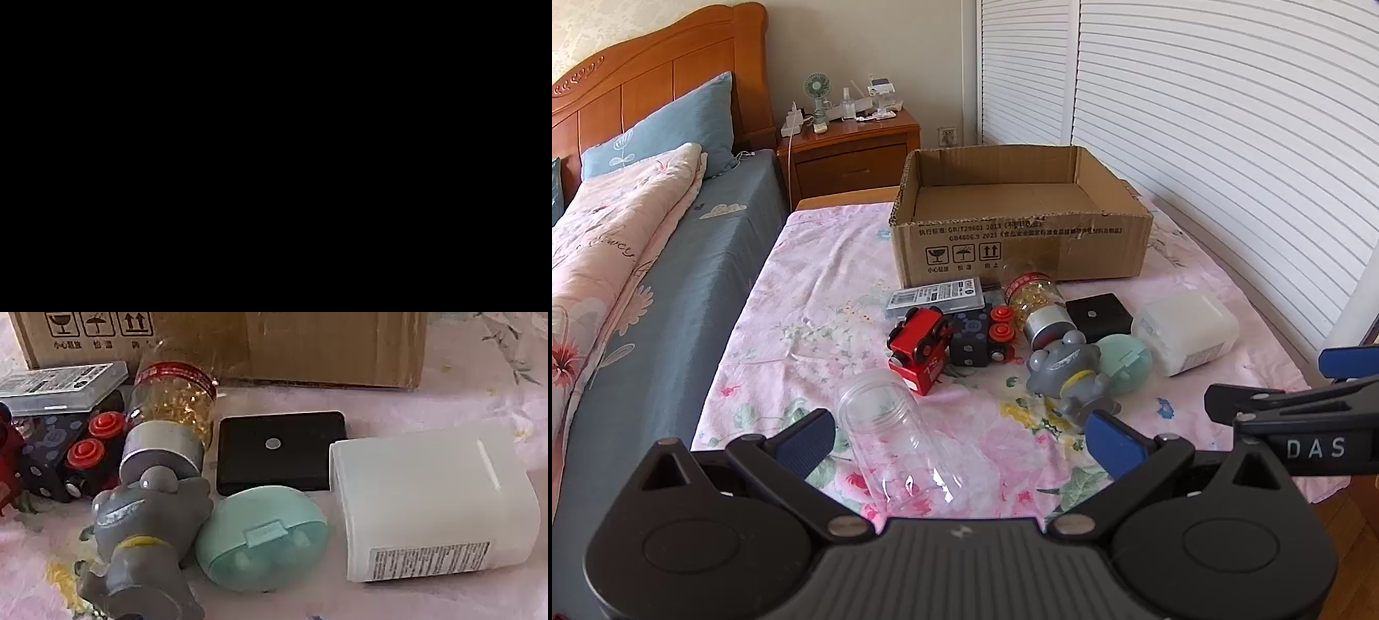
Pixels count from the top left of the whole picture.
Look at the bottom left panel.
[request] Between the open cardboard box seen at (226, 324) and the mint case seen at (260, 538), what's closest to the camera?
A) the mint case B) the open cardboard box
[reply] A
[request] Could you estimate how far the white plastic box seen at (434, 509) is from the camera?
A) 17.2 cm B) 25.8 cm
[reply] B
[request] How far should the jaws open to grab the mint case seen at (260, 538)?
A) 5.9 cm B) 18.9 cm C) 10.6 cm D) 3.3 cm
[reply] A
